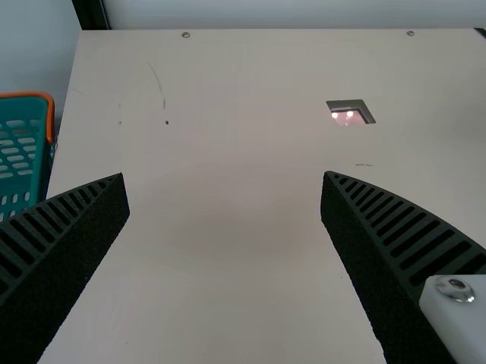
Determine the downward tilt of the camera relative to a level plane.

56 deg

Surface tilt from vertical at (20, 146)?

7 deg

